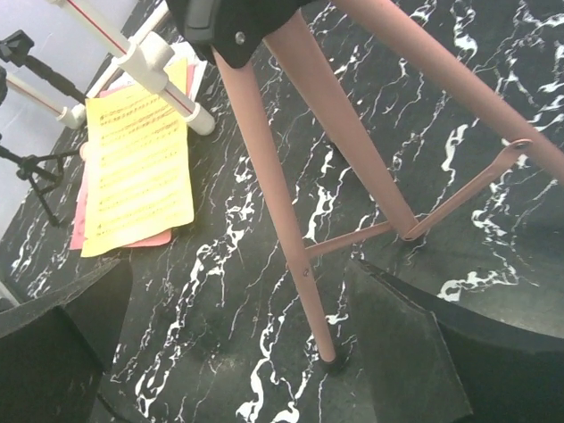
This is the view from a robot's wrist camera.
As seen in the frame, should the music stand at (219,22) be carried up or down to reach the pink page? Down
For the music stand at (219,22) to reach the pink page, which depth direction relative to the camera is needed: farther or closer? Farther
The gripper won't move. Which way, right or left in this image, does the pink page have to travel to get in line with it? Right
